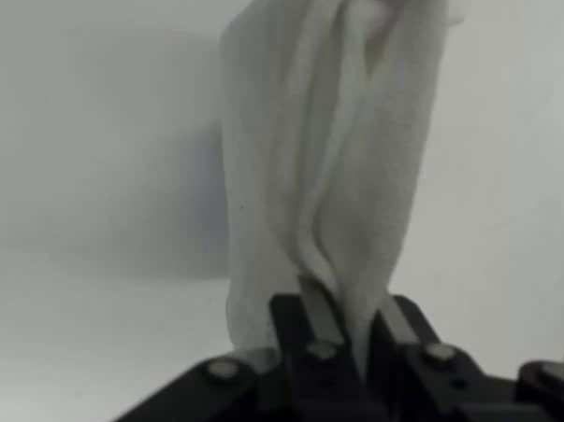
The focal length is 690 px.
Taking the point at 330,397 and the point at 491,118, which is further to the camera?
the point at 491,118

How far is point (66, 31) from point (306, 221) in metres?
0.226

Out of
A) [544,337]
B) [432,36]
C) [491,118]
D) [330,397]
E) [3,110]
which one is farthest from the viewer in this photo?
[544,337]

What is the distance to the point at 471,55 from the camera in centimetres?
46.1

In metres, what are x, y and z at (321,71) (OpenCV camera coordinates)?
(0.008, -0.031, 0.156)

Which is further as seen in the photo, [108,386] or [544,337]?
[544,337]

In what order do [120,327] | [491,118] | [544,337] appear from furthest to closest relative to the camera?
1. [544,337]
2. [491,118]
3. [120,327]

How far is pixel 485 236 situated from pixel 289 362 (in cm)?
43.2

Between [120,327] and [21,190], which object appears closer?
[21,190]

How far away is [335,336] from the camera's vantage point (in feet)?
0.453

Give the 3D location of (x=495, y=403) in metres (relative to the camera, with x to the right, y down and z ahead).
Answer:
(0.033, 0.030, 0.110)

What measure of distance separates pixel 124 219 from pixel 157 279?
0.046 meters

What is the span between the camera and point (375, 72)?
152 mm

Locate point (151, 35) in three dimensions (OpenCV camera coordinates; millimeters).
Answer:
(-68, -91, 357)

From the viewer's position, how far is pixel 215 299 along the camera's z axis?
0.434 meters

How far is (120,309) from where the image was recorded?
40.6cm

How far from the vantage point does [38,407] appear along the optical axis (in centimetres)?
40.4

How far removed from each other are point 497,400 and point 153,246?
0.305m

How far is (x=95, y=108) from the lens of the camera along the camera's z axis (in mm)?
356

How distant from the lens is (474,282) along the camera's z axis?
546 mm

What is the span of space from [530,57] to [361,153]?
1.221 feet

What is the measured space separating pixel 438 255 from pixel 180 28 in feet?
0.856

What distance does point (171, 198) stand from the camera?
1.296ft
